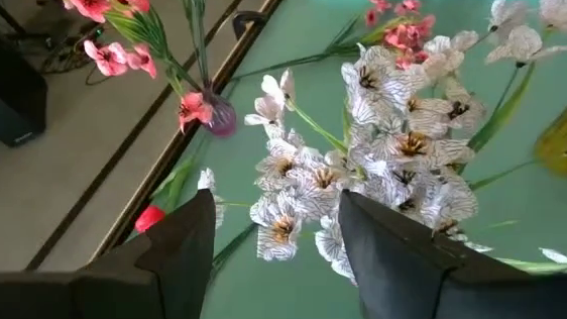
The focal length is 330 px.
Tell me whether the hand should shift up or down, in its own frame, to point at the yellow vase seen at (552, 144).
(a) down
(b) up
a
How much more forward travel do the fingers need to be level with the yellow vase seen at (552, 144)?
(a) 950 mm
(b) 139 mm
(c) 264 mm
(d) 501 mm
c
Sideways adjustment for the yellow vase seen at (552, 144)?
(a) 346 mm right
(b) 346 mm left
a
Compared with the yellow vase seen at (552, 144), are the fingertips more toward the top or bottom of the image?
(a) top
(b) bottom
b
